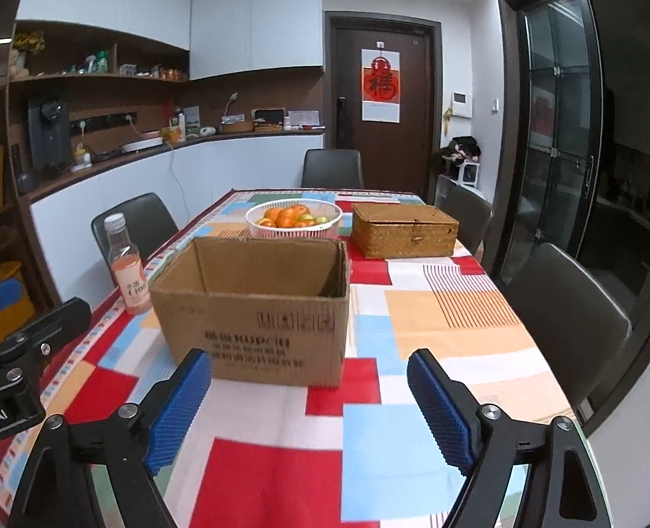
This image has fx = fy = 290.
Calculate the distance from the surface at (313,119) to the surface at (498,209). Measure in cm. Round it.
I'd say 156 cm.
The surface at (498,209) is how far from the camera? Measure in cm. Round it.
It's roughly 179 cm from the lens.
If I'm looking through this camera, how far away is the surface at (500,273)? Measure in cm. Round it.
192 cm from the camera.
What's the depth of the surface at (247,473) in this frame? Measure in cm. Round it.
Roughly 24 cm from the viewpoint.
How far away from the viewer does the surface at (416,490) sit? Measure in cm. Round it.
23 cm or so.
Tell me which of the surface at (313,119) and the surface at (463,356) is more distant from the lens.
The surface at (313,119), by depth.
